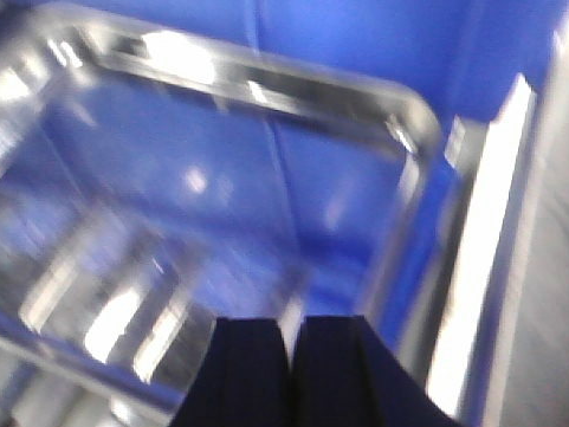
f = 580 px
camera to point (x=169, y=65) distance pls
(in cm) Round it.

About 33 centimetres

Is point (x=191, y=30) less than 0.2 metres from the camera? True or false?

False

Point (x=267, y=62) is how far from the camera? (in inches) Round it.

About 12 inches

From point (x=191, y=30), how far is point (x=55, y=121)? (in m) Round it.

About 0.12 metres

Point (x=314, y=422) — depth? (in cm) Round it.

About 8 centimetres

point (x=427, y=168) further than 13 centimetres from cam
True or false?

True

